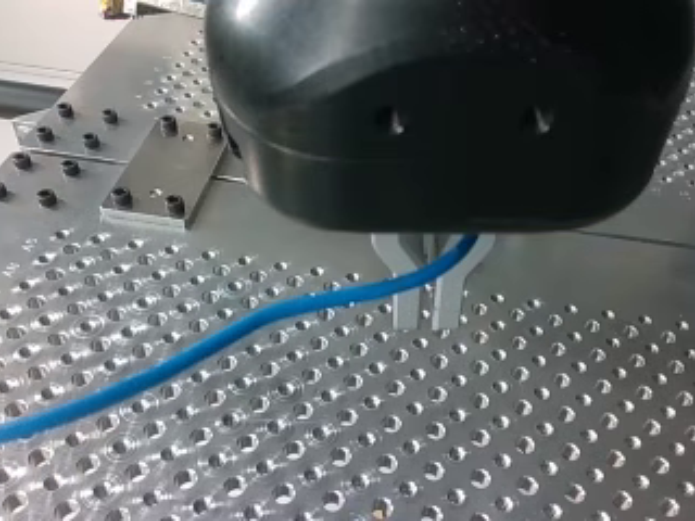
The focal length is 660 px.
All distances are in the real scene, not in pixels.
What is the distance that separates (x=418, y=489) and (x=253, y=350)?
0.338ft

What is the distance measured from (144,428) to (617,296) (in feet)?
0.84

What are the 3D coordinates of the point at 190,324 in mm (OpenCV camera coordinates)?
(-77, 32, 328)

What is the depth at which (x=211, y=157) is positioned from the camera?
1.398 ft

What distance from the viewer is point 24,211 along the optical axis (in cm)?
38.2

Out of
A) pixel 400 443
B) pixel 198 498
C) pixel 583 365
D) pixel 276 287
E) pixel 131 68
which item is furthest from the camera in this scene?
pixel 131 68

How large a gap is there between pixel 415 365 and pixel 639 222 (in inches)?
7.65

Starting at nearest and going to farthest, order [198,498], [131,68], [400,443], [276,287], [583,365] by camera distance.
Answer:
[198,498], [400,443], [583,365], [276,287], [131,68]

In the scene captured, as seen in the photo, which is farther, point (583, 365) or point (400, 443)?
point (583, 365)

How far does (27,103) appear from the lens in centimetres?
52.7

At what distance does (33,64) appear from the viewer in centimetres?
176.3

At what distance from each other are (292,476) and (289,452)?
0.01m

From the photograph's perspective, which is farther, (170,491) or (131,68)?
(131,68)

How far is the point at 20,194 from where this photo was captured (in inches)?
15.44

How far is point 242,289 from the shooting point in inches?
13.68

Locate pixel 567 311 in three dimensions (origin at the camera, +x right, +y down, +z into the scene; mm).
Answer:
(119, 28, 351)

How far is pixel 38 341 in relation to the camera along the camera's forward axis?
315 millimetres

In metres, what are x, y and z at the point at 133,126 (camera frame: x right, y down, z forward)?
(-0.142, -0.089, 0.451)

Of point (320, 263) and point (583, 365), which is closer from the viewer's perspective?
point (583, 365)

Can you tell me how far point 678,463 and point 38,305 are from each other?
0.31 m

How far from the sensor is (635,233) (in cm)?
40.4

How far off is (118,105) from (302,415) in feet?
0.93

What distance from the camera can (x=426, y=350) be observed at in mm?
325
